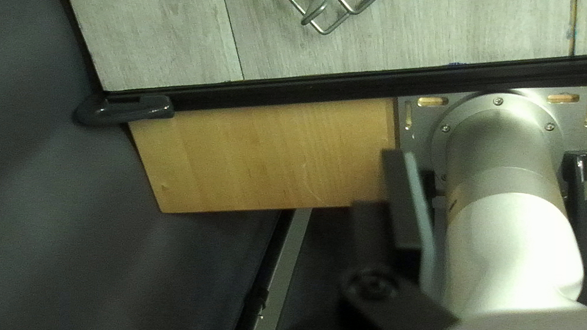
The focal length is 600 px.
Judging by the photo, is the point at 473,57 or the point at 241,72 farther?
the point at 241,72

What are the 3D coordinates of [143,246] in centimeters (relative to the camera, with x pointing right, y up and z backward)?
(-16.5, -9.1, -68.0)

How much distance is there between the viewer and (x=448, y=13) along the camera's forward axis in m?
0.531

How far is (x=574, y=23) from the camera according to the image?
51.1 cm

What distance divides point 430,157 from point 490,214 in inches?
7.88

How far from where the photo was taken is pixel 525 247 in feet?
1.181

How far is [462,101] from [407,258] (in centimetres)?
48.5

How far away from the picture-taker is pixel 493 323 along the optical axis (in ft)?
0.256

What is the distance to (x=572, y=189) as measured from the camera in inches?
22.31

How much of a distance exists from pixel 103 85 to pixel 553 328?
0.629 meters

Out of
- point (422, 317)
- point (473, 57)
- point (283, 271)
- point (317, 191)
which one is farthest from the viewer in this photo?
point (283, 271)

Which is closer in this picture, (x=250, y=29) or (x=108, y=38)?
(x=250, y=29)

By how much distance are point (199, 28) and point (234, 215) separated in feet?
1.162

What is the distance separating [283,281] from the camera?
0.895m

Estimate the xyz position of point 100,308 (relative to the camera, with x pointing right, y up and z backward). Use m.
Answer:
(-0.186, -0.139, -0.597)

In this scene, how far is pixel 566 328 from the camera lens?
0.076m

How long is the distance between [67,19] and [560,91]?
19.02 inches

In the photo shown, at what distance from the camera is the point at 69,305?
22.10 inches

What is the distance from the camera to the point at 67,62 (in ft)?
2.044

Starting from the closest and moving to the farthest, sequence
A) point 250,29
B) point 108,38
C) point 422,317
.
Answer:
point 422,317
point 250,29
point 108,38

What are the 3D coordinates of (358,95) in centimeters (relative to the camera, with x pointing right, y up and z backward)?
(6.3, 6.7, -57.7)

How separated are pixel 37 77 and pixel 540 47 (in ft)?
1.510

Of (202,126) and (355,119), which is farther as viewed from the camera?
(202,126)
